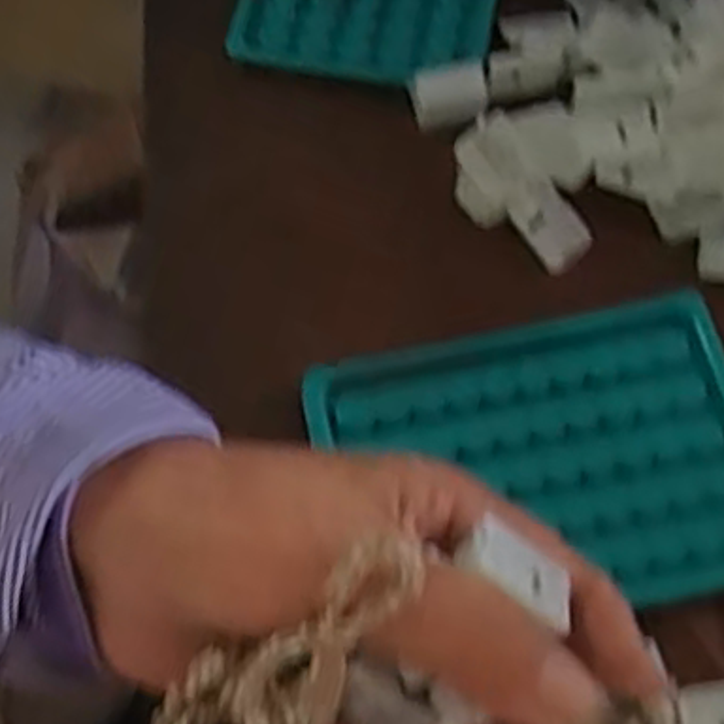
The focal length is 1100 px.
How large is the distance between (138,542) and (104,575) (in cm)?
1.3

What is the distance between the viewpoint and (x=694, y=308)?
1.182 feet

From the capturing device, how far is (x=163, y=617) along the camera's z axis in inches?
9.89

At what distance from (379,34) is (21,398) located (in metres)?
0.242

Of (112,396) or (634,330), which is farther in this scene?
(634,330)

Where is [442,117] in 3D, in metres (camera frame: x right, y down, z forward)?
(0.029, -0.088, 0.402)

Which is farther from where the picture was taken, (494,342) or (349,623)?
(494,342)

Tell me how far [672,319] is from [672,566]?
3.28 inches

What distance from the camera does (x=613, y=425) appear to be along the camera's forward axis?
0.352 metres

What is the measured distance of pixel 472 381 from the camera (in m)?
0.356

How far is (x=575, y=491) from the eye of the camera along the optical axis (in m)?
0.339

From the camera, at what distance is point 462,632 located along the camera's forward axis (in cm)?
23.4

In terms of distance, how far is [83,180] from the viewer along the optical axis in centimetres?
103.7

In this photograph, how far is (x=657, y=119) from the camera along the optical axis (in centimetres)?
39.9

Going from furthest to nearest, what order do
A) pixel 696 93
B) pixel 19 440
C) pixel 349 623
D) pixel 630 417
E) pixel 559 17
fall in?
1. pixel 559 17
2. pixel 696 93
3. pixel 630 417
4. pixel 19 440
5. pixel 349 623

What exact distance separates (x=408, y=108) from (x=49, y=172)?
0.619 m

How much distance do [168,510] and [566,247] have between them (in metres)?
0.195

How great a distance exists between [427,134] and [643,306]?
105mm

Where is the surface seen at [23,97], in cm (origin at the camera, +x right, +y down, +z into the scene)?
(-50.3, -39.2, 164.5)

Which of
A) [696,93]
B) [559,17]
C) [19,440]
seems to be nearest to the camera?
[19,440]

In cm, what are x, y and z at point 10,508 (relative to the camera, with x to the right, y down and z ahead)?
(-8.1, 3.4, 25.2)

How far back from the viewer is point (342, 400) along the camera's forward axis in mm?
353

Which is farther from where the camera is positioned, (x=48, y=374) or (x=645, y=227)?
(x=645, y=227)
